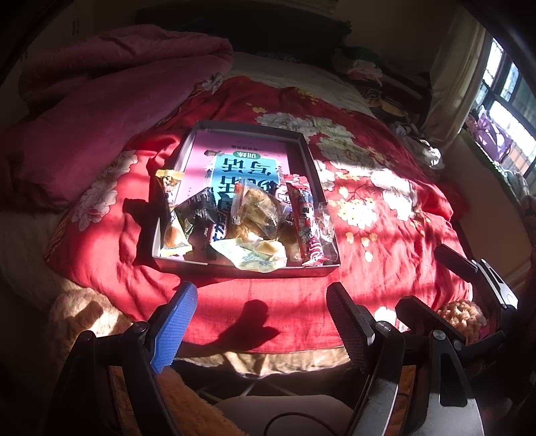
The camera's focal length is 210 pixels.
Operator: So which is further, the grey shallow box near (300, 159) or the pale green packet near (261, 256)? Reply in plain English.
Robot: Out of the grey shallow box near (300, 159) and the pale green packet near (261, 256), the one further from the camera is the grey shallow box.
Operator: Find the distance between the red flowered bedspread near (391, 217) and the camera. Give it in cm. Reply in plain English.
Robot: The red flowered bedspread near (391, 217) appears at a camera distance of 36.0 cm.
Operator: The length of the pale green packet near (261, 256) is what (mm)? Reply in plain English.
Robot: Along its longest axis, the pale green packet near (261, 256) measures 76 mm.
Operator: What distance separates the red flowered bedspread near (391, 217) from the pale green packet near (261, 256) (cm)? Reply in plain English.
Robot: Between the red flowered bedspread near (391, 217) and the pale green packet near (261, 256), the distance is 29.6 cm.
